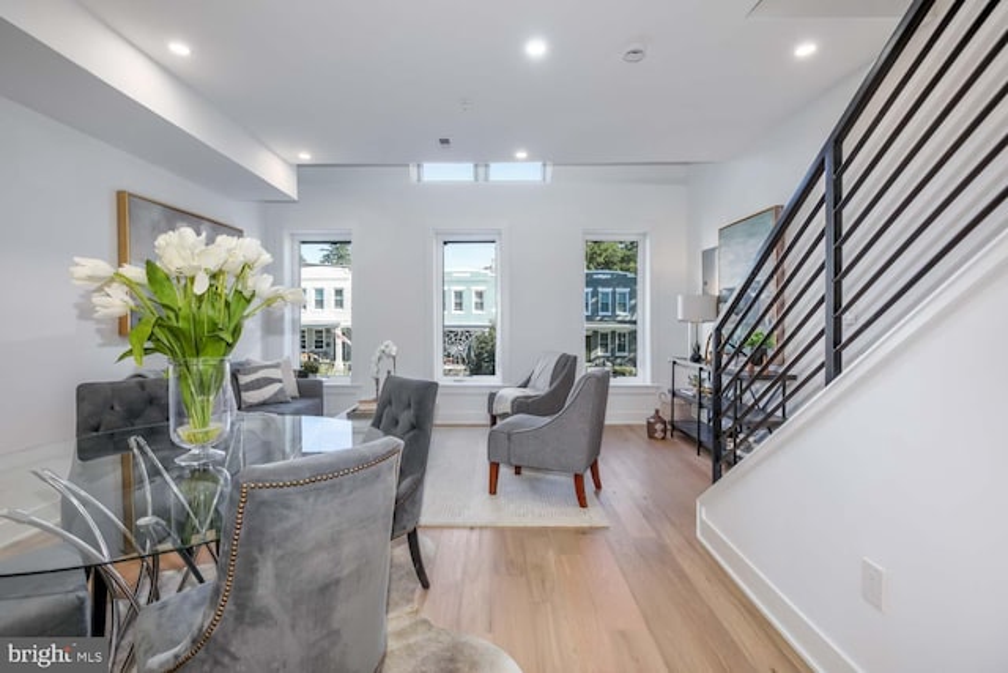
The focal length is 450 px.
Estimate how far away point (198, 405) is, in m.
1.653
